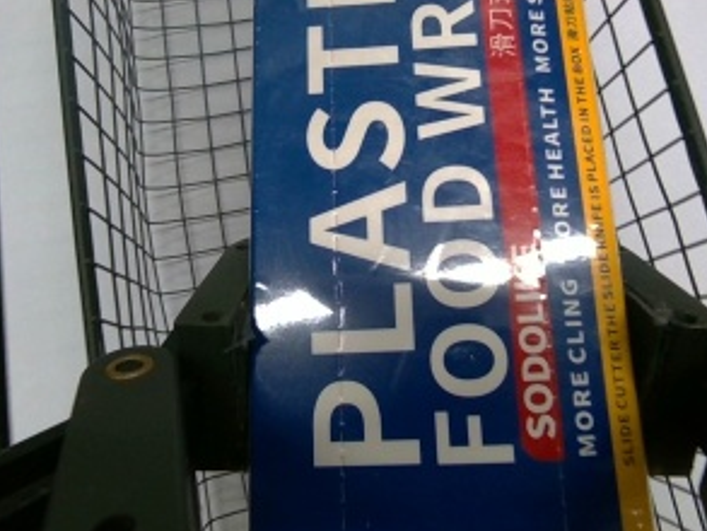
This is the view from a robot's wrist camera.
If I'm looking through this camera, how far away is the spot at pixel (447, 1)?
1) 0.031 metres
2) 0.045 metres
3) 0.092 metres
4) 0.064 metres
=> 3
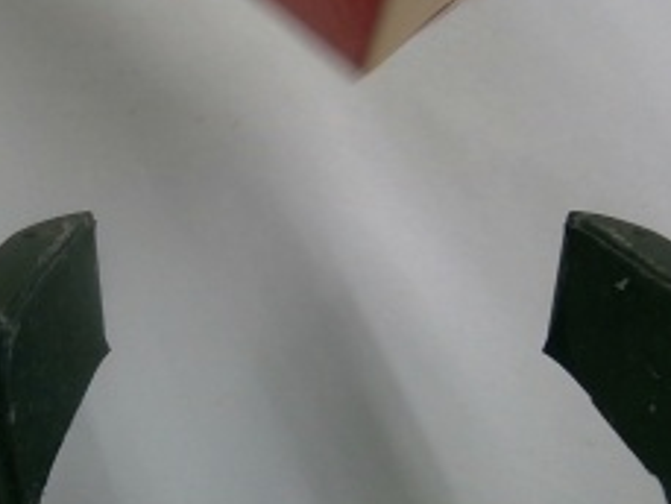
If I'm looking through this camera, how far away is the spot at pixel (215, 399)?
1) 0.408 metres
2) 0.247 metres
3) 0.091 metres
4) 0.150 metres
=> 4
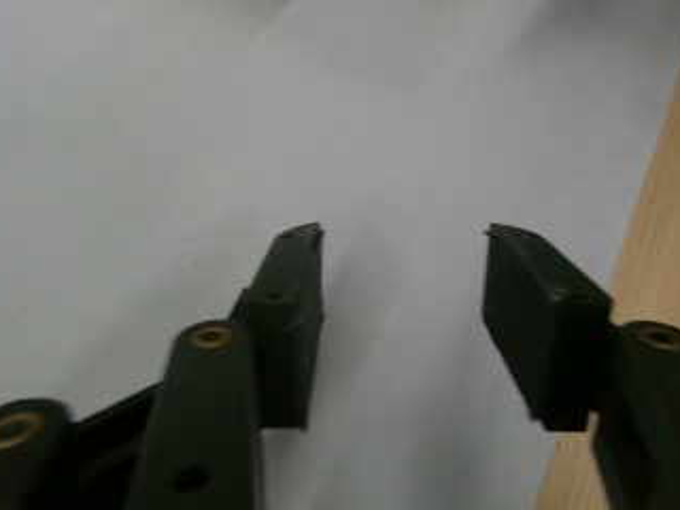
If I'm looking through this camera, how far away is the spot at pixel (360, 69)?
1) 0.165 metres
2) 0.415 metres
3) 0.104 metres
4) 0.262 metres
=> 1
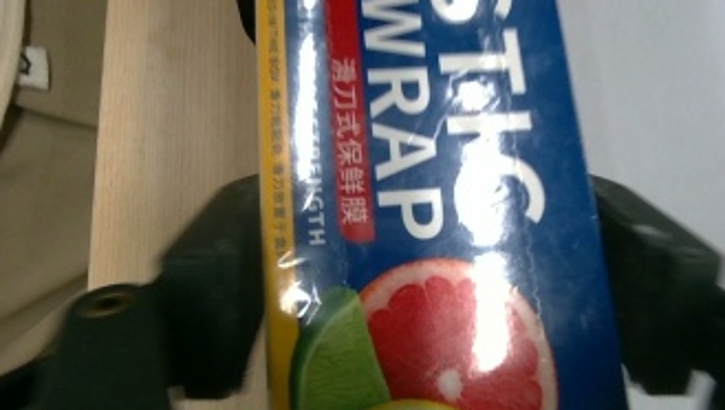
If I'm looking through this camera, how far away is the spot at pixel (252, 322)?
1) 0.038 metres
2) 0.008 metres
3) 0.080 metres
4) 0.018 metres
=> 3
